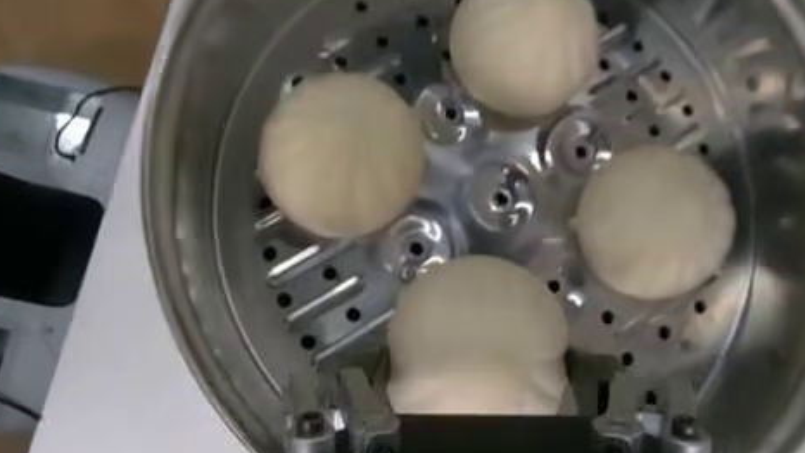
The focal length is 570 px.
The steamed bun at (x=339, y=159) is at a depth of 0.247 m.
The true width of the steamed bun at (x=339, y=159) is 0.075 m.
